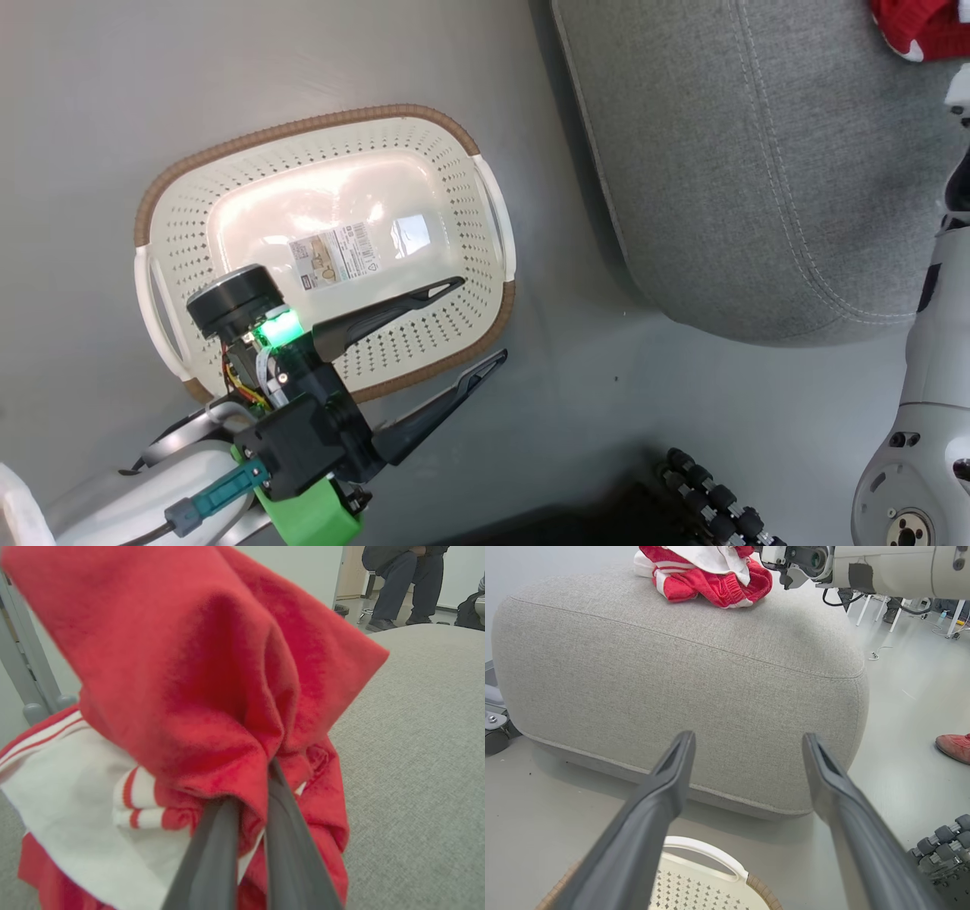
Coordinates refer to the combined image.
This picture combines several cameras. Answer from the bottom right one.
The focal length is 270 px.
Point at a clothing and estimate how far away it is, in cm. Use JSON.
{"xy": [707, 576], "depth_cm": 34.4}
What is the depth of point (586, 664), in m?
0.333
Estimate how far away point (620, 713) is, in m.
0.355
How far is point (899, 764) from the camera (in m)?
0.743
